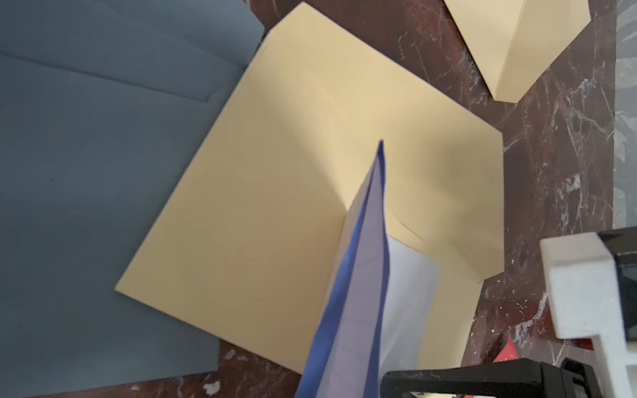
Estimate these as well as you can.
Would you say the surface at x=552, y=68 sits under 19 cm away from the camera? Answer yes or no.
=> no
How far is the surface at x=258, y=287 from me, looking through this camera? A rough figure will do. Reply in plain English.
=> I'd estimate 15 cm.
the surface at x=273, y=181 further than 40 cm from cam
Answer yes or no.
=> no
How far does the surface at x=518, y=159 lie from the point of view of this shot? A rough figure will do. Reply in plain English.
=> Roughly 32 cm.
